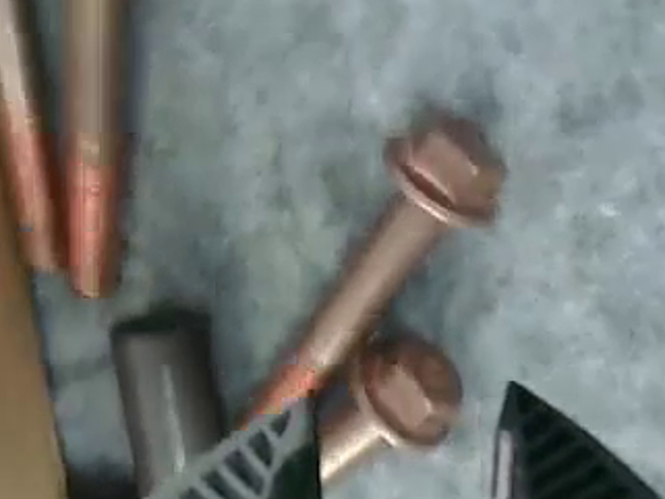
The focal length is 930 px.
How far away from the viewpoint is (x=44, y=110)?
7.31 inches

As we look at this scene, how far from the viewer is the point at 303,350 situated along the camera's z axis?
0.553 feet

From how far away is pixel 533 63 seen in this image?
143 mm

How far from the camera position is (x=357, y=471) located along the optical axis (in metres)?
0.170

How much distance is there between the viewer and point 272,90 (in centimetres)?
15.9

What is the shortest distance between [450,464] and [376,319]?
0.030 meters

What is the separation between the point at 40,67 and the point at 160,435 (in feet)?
0.243

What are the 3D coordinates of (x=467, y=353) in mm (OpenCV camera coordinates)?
(23, 18, 160)

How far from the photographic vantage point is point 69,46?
171 millimetres

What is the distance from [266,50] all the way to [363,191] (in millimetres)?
28

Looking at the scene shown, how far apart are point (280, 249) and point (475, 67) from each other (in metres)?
0.048

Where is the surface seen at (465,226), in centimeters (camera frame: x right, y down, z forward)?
(2.2, -0.4, 15.2)

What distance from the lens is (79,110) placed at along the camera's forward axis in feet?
0.569

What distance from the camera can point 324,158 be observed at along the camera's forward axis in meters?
0.161

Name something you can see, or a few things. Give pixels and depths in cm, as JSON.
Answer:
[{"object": "loose sleeve", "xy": [168, 392], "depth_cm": 17.7}]
